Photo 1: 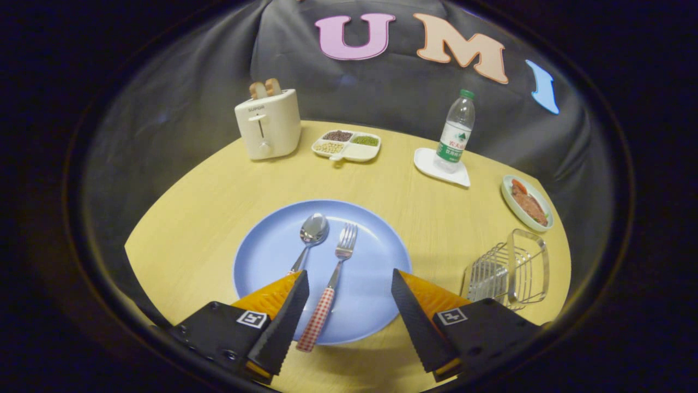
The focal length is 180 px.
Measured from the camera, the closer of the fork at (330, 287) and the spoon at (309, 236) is the fork.
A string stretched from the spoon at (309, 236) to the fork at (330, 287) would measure 81 mm.
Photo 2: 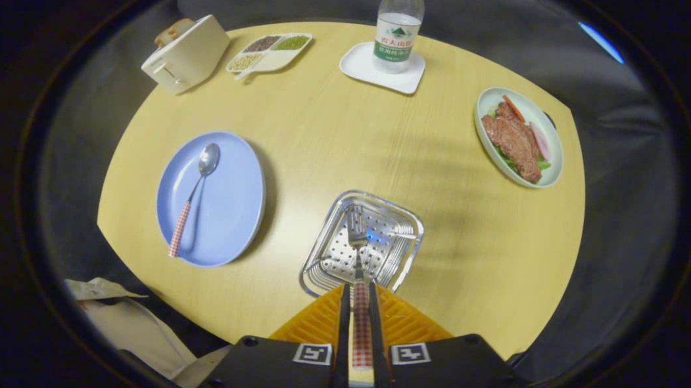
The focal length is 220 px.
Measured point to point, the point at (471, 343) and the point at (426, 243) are 218 mm apart.
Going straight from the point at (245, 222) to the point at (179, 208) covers 149 mm.
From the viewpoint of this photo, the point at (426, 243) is 263 mm away.
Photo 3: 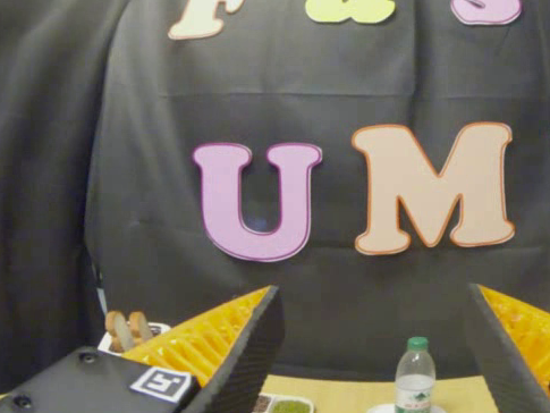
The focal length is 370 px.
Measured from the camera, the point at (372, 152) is 769 mm away.
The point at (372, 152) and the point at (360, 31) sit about 358 mm from each other.
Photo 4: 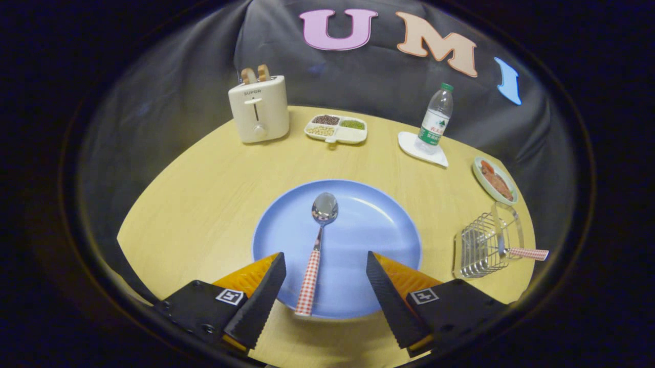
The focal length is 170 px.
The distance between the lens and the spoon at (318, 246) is 182 mm.
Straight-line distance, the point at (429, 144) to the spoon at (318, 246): 396 mm.
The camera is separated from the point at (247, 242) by 207 mm.
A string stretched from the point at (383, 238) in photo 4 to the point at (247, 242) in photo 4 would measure 191 mm.
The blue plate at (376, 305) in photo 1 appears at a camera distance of 163 mm.
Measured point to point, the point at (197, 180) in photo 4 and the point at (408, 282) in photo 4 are 413 mm apart.
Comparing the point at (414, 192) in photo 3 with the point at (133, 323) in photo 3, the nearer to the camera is the point at (133, 323) in photo 3.
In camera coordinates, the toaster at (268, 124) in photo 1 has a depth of 325 mm.
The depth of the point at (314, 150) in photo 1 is 405 mm.
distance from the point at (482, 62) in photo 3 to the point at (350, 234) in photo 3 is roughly 547 mm
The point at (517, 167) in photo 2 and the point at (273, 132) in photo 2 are 381 mm apart.
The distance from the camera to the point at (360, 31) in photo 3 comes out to 794 mm.
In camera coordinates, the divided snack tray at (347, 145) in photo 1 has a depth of 427 mm.
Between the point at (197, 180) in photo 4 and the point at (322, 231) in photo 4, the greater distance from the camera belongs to the point at (197, 180) in photo 4.
